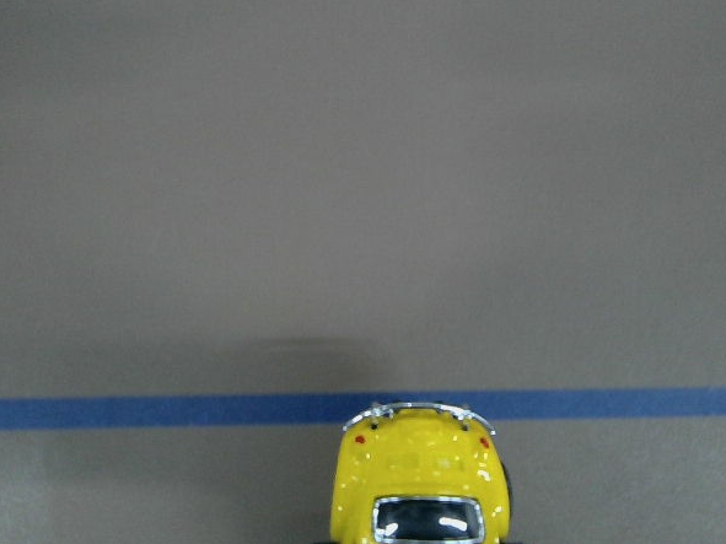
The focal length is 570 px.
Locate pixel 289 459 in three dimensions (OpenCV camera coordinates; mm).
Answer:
(-25, 64, 194)

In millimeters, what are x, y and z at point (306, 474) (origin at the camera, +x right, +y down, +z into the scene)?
(-19, 69, 194)

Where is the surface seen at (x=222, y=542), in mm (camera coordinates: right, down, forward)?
(-47, 91, 192)

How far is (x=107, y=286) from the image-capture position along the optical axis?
194 millimetres

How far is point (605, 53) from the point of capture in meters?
0.202

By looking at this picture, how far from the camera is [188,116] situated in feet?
0.646

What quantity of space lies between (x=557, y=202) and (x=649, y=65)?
61mm

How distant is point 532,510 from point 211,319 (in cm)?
12.8

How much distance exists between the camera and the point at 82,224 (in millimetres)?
194

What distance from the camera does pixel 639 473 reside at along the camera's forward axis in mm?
197

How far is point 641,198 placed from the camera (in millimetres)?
200

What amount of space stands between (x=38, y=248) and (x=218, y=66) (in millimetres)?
88

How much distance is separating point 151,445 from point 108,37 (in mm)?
141

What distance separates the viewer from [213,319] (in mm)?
195

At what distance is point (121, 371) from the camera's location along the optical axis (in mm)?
193

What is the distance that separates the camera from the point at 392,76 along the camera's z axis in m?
0.200

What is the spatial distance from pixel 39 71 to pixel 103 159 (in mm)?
38

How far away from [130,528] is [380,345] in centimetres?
10.4
